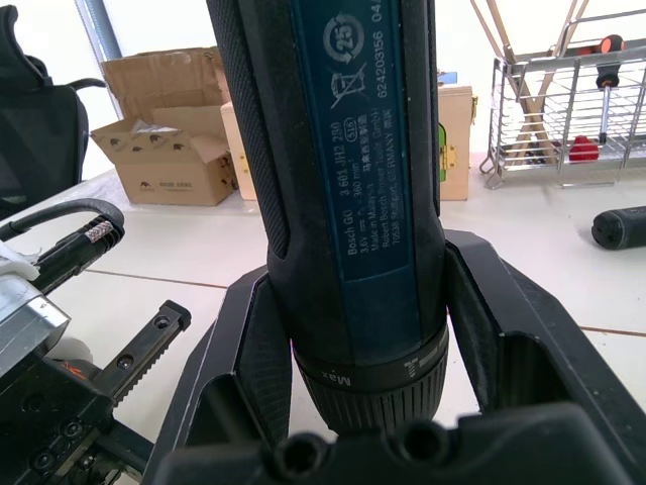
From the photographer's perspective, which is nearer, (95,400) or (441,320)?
(441,320)

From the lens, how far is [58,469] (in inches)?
4.70

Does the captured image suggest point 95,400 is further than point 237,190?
No

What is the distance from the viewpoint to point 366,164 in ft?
0.205

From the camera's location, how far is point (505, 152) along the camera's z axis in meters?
0.453

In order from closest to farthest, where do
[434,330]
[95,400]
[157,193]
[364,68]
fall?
[364,68] → [434,330] → [95,400] → [157,193]

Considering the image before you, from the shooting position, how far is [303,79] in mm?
58

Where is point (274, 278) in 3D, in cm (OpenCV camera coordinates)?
(-1.0, 0.8, 8.0)

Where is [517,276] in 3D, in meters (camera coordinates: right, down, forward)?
(0.034, 0.006, 0.068)

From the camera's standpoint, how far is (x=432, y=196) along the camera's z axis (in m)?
0.071

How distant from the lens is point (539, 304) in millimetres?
64

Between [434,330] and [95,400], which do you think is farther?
[95,400]

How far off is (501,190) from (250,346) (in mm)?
464

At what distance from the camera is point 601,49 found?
37.9cm

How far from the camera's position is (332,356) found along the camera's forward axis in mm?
81

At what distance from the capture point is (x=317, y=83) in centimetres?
5.8

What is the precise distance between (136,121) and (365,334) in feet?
1.937

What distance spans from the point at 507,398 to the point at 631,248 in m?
0.357

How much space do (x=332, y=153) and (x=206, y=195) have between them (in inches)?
19.04

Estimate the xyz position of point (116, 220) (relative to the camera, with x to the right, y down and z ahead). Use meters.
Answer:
(-0.081, -0.008, 0.154)

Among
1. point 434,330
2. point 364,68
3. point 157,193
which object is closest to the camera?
point 364,68
